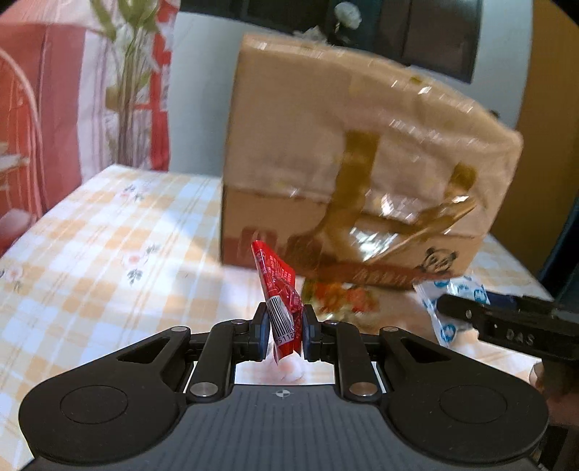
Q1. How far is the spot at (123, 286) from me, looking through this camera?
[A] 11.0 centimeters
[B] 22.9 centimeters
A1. B

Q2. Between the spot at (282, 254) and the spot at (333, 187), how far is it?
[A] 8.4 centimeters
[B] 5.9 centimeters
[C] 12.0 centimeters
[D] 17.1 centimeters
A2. A

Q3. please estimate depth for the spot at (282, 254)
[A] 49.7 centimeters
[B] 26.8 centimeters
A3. B

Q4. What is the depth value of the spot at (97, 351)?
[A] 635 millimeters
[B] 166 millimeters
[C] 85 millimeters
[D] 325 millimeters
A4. B

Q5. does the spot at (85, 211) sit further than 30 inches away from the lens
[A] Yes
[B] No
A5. B

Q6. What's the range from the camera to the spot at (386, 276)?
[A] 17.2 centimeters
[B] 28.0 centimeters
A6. B

